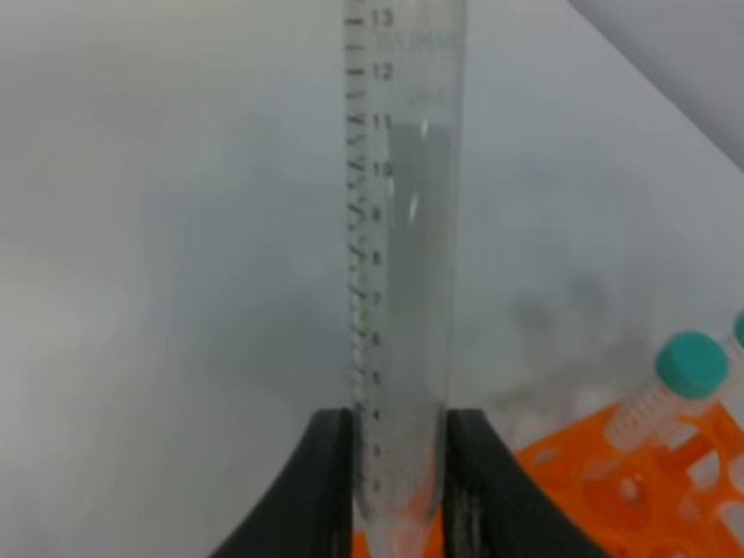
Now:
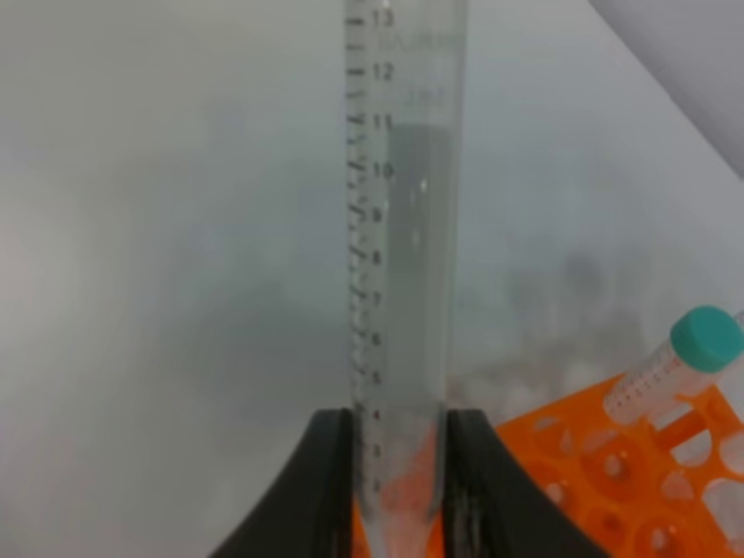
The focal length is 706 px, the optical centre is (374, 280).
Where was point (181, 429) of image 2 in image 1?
[191, 481]
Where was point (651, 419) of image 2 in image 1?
[658, 441]
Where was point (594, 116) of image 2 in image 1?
[594, 133]
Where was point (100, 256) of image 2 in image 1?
[108, 316]
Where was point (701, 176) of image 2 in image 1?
[709, 183]
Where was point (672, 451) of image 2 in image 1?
[682, 474]
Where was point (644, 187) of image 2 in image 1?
[649, 201]
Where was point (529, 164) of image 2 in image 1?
[529, 188]
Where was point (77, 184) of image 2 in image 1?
[84, 248]
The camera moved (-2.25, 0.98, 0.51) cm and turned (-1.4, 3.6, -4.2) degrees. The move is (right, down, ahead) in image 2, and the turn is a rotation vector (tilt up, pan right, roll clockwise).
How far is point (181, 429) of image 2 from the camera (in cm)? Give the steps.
Same point in image 1: (191, 481)
Lens distortion: small
With the camera's turn undone = (191, 481) rotated by (1.4, -3.6, 4.2) degrees = (130, 450)
Shift in x = 130 - 181 = -51 px
Pixels from centre = 130 - 374 = -244 px
Depth = (focal length * move right - pixels from centre * move ahead) / shift = (706 * (-2.25) - (-244) * 0.51) / (-51) = (-1588.5 - (-124.44)) / (-51) = -1464.06 / (-51) = 28.7 cm
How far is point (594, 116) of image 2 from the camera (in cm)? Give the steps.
Same point in image 1: (594, 133)
Lens distortion: small
With the camera's turn undone = (594, 133) rotated by (1.4, -3.6, 4.2) degrees = (558, 132)
Shift in x = 558 - 594 = -36 px
Pixels from centre = 558 - 374 = 184 px
Depth = (focal length * move right - pixels from centre * move ahead) / shift = (706 * (-2.25) - 184 * 0.51) / (-36) = (-1588.5 - 93.84) / (-36) = -1682.34 / (-36) = 46.7 cm
